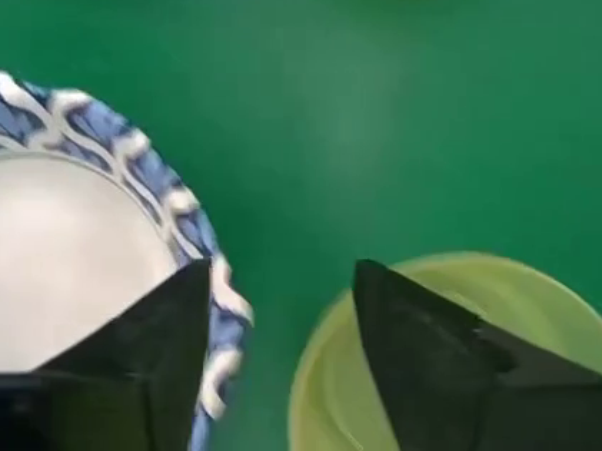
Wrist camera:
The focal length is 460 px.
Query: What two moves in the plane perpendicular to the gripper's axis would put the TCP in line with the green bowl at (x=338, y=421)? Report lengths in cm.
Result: right 2.9 centimeters; down 9.3 centimeters
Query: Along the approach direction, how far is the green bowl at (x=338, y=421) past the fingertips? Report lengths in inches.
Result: ~1.9 inches
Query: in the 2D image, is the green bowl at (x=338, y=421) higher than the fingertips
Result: no
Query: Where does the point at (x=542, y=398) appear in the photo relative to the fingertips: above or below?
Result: below
